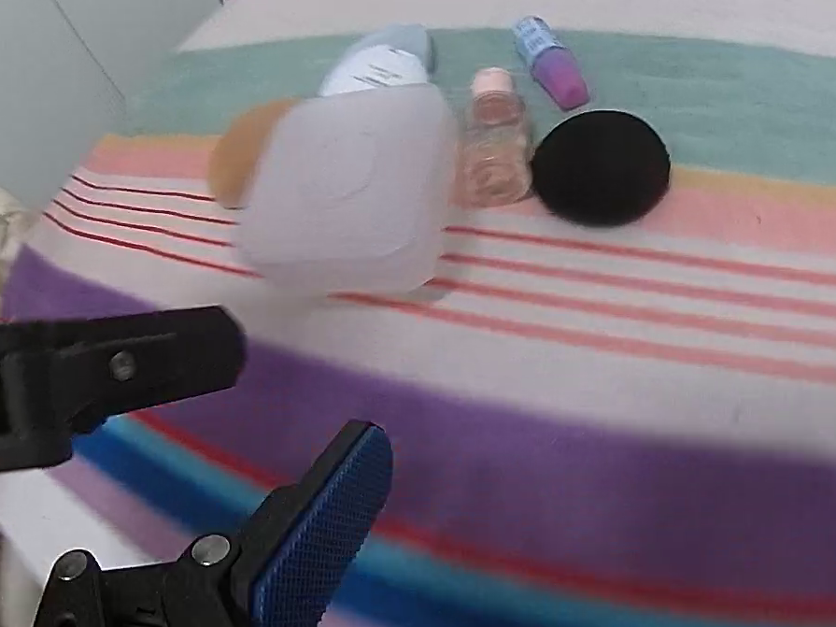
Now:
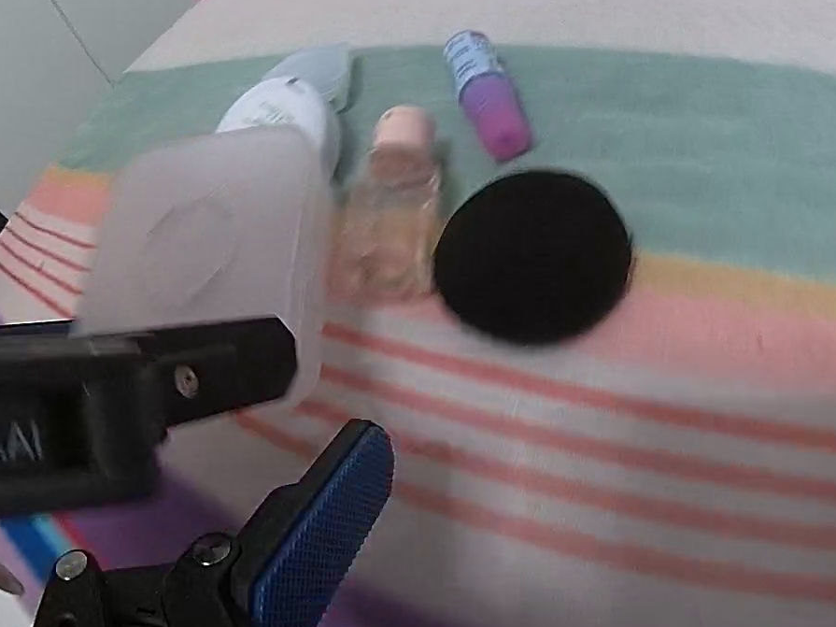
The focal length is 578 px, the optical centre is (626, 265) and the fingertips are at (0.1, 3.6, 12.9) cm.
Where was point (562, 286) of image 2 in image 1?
[625, 186]
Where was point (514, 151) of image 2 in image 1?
[577, 102]
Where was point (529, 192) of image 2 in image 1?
[596, 125]
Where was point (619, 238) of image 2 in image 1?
[662, 155]
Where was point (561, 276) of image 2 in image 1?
[624, 179]
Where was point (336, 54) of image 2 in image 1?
[416, 33]
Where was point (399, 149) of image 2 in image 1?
[500, 96]
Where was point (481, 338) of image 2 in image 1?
[568, 223]
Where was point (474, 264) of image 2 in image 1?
[561, 174]
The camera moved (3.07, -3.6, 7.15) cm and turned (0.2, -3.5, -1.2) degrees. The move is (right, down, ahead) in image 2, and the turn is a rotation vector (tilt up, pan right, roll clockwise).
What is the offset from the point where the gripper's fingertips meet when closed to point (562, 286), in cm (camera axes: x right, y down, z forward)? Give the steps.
Match in image 1: (625, 186)
Lens distortion: small
Corrected for the turn = (625, 186) rotated by (-0.2, 3.5, 1.2) degrees = (662, 188)
Disparity in x = 662 − 562 = 100 px
Pixels from centre = 662 − 626 = 36 px
Depth = (focal length × move right − pixels from centre × move ahead) ÷ disparity = (578 × 3.07 − 36 × 7.15) ÷ 100 = (1774.46 − 257.4) ÷ 100 = 1517.06 ÷ 100 = 15.2 cm
Right of the camera = (x − centre x) × depth ÷ focal length = (562 − 626) × 15.2 ÷ 578 = -1.7 cm
Down from the camera = (y − centre y) × depth ÷ focal length = (286 − 265) × 15.2 ÷ 578 = 0.6 cm
From the fingertips = (right, down, depth) − fingertips = (-1.7, 0.6, 15.2) − (0.1, 3.6, 12.9) = (-1.8, -3.0, 2.3) cm
Would the fingertips close on that exact spot? no
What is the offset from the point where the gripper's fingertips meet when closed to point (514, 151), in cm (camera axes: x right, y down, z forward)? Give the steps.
Match in image 1: (577, 102)
Lens distortion: small
Corrected for the turn = (577, 102) rotated by (-0.2, 3.5, 1.2) degrees = (616, 104)
Disparity in x = 616 − 514 = 102 px
Pixels from centre = 616 − 626 = -10 px
Depth = (focal length × move right − pixels from centre × move ahead) ÷ disparity = (578 × 3.07 − (-10) × 7.15) ÷ 102 = (1774.46 − (-71.5)) ÷ 102 = 1845.96 ÷ 102 = 18.1 cm
Right of the camera = (x − centre x) × depth ÷ focal length = (514 − 626) × 18.1 ÷ 578 = -3.5 cm
Down from the camera = (y − centre y) × depth ÷ focal length = (151 − 265) × 18.1 ÷ 578 = -3.6 cm
From the fingertips = (right, down, depth) − fingertips = (-3.5, -3.6, 18.1) − (0.1, 3.6, 12.9) = (-3.6, -7.2, 5.2) cm
Would the fingertips close on that exact spot? no
